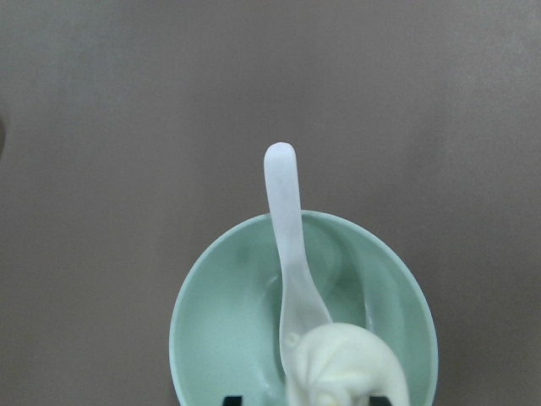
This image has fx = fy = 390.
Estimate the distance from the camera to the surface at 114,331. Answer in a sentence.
The depth is 27.9 centimetres.
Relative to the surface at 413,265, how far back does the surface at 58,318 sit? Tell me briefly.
Approximately 5.3 centimetres.
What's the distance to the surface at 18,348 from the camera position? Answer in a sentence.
The depth is 29.6 centimetres.
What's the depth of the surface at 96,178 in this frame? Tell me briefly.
Close to 31.1 centimetres.
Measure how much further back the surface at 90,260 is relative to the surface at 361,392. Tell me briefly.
Looks like 12.0 centimetres.
